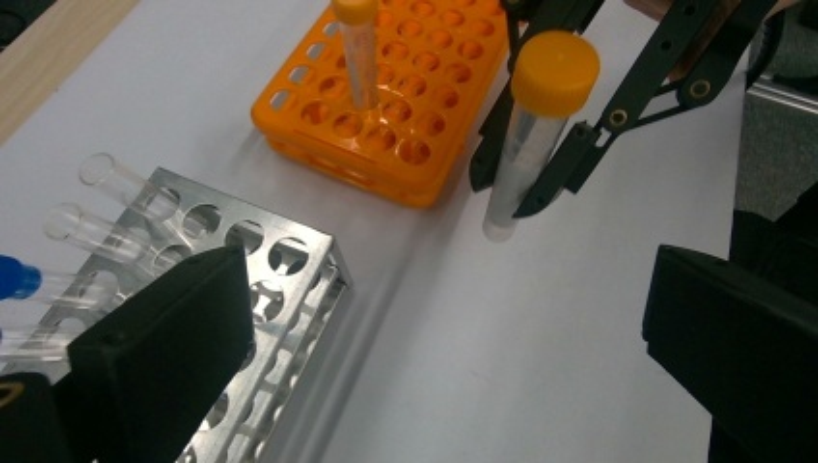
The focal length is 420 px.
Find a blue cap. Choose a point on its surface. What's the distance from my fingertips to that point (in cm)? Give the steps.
Where the fingertips would meet: pixel (447, 255), depth ~ 11.2 cm
Blue cap: pixel (22, 276), depth ~ 14.6 cm
Forward = object depth - fingertip depth = 14.6 - 11.2 = 3.4 cm
Right of the fingertips ~ -14.7 cm
Down from the fingertips ~ 1.0 cm
Total distance = sqrt(forward**2 + right**2 + down**2) = sqrt(3.4**2 + (-14.7)**2 + 1.0**2) = 15.1 cm
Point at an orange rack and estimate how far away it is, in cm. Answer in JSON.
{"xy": [386, 149], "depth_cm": 25.3}
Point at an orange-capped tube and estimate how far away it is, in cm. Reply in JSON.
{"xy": [554, 74], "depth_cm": 10.3}
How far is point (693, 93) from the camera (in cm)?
12.2
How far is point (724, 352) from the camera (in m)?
0.071
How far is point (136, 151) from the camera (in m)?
0.300
